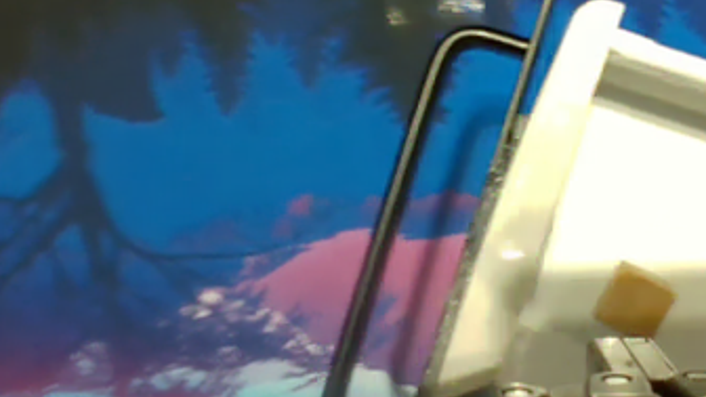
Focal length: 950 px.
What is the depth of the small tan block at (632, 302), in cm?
31.2
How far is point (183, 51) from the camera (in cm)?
42.9
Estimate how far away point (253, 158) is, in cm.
43.1
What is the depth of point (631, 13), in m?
0.425
